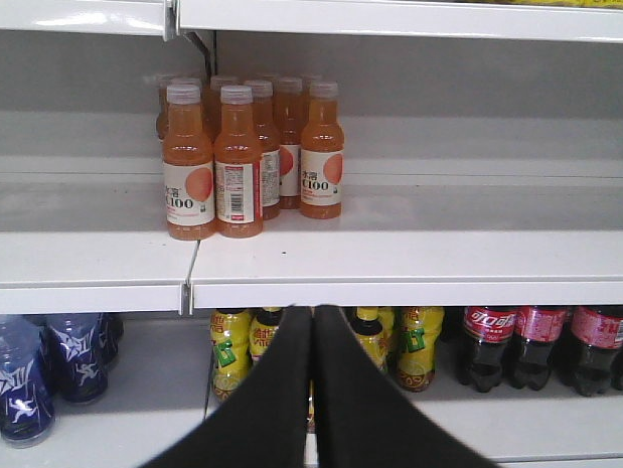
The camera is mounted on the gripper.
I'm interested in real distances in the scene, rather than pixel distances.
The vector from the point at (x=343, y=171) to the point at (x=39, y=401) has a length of 59 centimeters.
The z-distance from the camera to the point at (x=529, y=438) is 77 centimeters.
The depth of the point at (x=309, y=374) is 9 centimeters.
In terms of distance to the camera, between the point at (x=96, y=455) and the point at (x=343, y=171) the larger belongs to the point at (x=343, y=171).
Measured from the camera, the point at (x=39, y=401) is 71 centimeters away.
